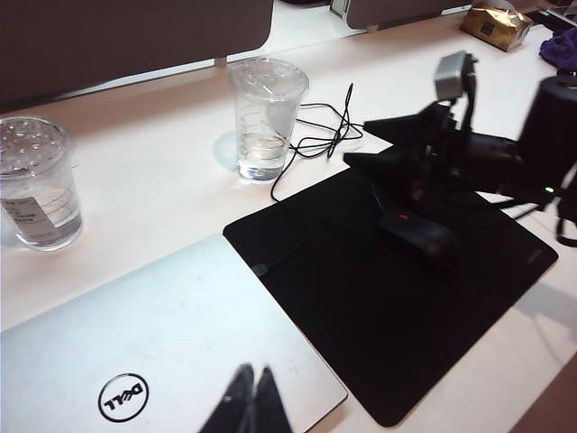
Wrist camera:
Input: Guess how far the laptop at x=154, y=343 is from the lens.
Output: 15.3 inches
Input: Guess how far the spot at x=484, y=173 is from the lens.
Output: 15.7 inches
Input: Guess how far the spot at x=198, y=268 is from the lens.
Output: 17.7 inches
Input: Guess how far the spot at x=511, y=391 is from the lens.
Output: 16.7 inches
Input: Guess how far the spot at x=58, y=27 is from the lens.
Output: 22.0 inches
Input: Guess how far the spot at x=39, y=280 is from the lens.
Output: 17.1 inches
